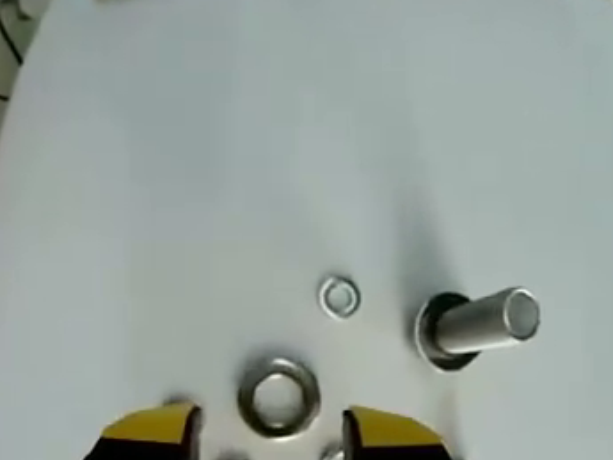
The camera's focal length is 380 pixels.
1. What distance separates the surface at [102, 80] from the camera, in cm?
20.6 cm
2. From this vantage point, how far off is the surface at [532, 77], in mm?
241 mm
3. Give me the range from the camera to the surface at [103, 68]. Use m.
0.210 m
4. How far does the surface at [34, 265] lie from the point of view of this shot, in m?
0.162 m
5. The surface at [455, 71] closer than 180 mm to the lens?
nope
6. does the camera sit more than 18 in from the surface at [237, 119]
nope
